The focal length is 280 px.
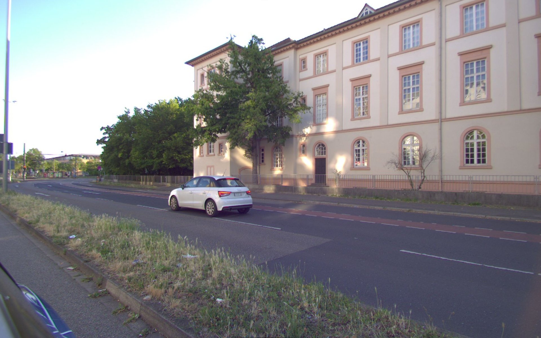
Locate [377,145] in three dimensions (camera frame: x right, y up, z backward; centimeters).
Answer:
(811, 159, -2041)

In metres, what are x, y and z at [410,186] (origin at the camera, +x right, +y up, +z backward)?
(9.69, -1.16, -18.84)

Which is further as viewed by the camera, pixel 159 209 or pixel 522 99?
pixel 522 99

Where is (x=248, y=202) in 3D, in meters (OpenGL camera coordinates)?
(-0.56, -1.06, -8.97)

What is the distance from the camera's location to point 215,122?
2208 centimetres

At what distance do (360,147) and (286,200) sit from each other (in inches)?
326

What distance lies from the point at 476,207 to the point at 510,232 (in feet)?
19.4

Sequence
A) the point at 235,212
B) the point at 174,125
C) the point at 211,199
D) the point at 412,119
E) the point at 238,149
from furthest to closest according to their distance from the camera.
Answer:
the point at 174,125, the point at 238,149, the point at 412,119, the point at 211,199, the point at 235,212

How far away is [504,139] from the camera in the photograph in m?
15.7

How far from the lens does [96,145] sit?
1763 inches

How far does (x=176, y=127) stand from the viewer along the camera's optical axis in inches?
1388

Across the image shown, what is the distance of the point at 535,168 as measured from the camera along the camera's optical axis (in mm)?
14806

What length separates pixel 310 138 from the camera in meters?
24.4

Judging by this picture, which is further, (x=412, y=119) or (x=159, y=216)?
(x=412, y=119)

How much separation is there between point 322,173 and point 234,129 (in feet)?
27.0

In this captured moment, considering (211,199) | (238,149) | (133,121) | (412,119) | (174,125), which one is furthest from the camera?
(133,121)

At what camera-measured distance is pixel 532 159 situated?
1490 centimetres

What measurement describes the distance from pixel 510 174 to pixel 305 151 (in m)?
13.7

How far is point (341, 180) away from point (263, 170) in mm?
8337

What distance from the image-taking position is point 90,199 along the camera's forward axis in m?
17.2

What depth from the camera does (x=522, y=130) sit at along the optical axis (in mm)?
15196

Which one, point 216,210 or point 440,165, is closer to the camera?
point 216,210

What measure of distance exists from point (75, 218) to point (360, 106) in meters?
19.6
